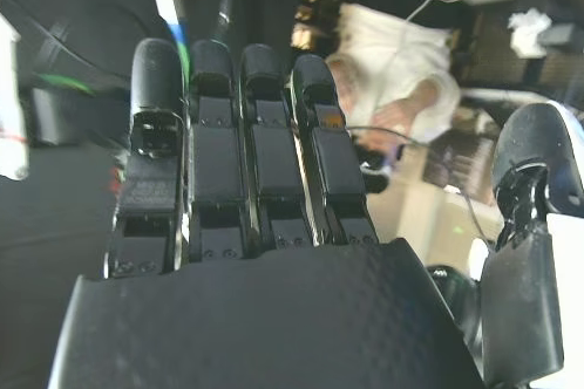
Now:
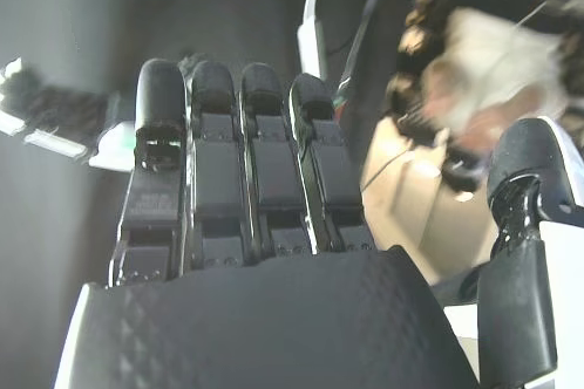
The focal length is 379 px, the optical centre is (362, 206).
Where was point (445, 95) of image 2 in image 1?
[345, 93]
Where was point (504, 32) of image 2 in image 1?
[395, 27]
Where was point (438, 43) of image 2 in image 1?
[327, 42]
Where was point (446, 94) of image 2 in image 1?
[346, 92]
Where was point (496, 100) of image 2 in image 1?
[395, 95]
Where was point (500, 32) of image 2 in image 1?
[390, 27]
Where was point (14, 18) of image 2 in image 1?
out of view
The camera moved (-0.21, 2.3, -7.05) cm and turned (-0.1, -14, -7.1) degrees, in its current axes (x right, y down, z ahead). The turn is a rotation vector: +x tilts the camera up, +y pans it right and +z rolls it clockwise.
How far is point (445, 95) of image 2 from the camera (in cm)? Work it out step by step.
In image 1: (345, 93)
Lens distortion: small
Corrected for the turn = (345, 93) rotated by (0.1, 14, 7.1) degrees = (453, 94)
Parallax in x = 453 - 445 = 8 px, too small to triangulate
Depth ≈ 129.6 cm
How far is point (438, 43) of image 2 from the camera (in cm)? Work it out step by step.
In image 1: (327, 42)
Lens distortion: small
Corrected for the turn = (327, 42) rotated by (0.1, 14, 7.1) degrees = (441, 42)
Parallax in x = 441 - 438 = 3 px, too small to triangulate
Depth ≈ 130.7 cm
